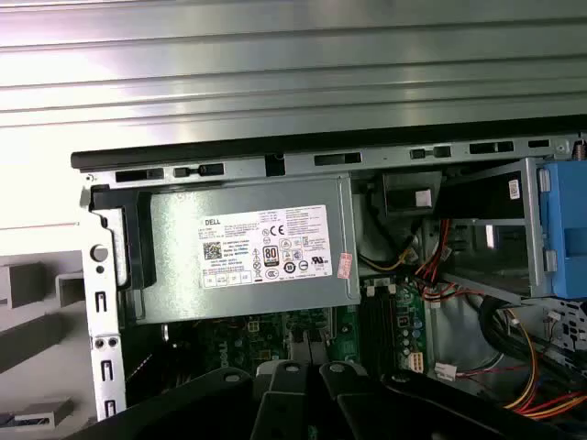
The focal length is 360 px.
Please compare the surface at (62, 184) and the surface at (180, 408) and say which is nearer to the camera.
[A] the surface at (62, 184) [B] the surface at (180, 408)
B
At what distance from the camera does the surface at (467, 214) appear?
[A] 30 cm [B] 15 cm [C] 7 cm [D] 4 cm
A
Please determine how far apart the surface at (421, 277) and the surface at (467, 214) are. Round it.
7 cm
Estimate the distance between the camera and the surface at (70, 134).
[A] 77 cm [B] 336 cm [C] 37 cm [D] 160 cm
C
